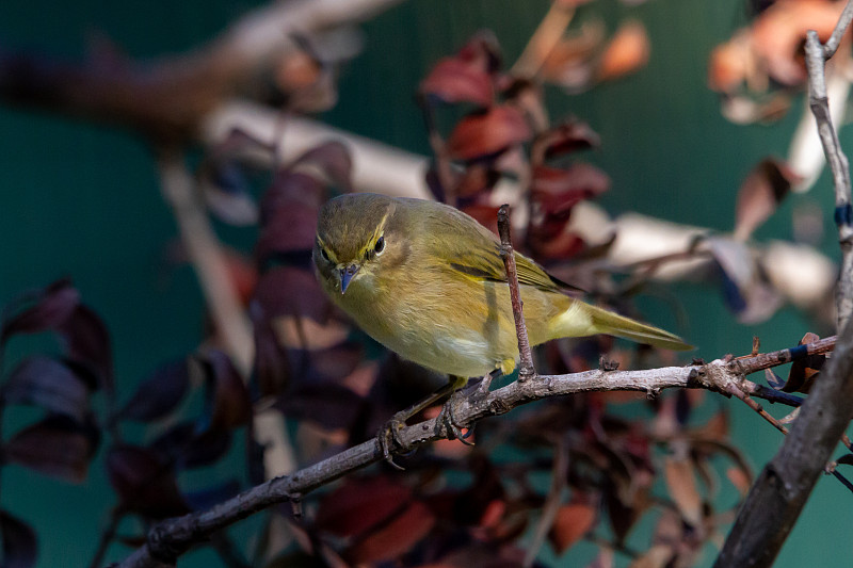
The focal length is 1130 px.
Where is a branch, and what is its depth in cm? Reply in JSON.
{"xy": [433, 428], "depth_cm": 26.2}
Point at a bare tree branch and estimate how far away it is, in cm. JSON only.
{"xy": [589, 220], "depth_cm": 42.3}
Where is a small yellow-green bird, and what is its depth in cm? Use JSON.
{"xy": [445, 286], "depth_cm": 32.5}
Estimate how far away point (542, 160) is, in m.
0.334
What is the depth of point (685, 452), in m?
0.328
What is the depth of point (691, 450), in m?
0.331
